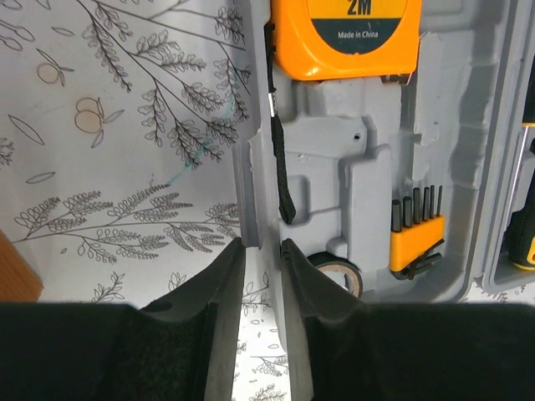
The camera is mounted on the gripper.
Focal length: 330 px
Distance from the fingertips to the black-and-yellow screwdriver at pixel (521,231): seventeen centimetres.
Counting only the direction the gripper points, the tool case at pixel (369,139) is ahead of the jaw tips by four centimetres.
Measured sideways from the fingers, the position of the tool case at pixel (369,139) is five centimetres right.
